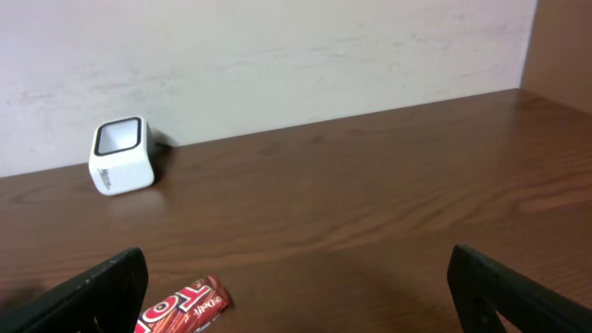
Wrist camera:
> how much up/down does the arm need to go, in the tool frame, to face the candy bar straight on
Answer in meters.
Down by 0.146 metres.
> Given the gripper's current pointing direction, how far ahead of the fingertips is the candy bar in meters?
0.103 metres.
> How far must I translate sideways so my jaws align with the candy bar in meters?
Left by 0.092 metres.
